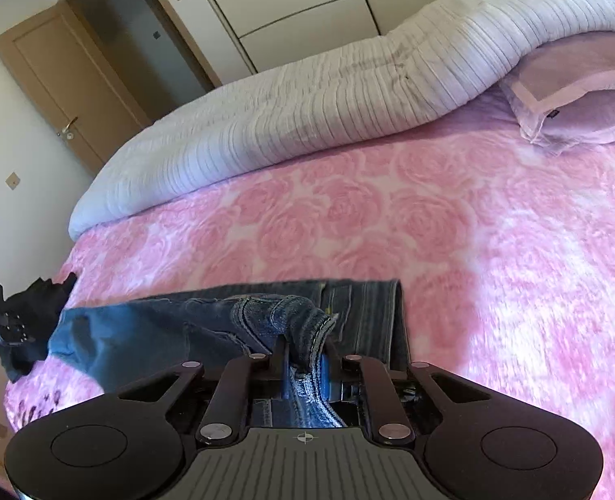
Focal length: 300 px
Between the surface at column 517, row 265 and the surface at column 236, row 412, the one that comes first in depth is the surface at column 236, row 412.
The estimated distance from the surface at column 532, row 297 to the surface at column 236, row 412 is 0.339 meters.
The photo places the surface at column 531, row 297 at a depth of 0.270 meters.
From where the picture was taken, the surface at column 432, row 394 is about 0.070 meters away.
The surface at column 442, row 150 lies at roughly 0.448 meters from the camera.
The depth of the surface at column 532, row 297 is 0.270 meters.
